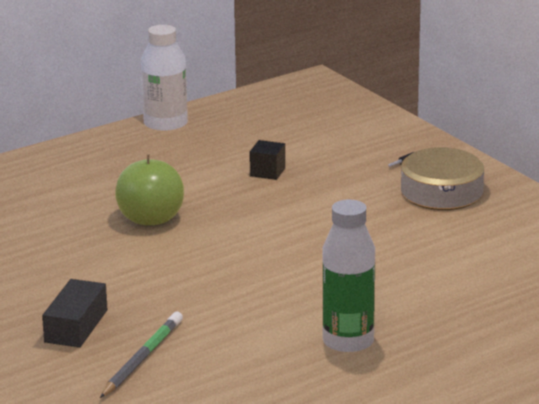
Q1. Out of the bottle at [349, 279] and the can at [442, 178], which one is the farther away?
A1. the can

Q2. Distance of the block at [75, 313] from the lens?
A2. 1.73 m

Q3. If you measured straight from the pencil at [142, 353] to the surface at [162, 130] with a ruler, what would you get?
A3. 0.49 m

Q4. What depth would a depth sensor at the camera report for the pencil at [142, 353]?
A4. 1.71 m

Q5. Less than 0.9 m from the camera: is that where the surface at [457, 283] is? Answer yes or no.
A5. no

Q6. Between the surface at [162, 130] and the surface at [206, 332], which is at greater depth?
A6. the surface at [162, 130]

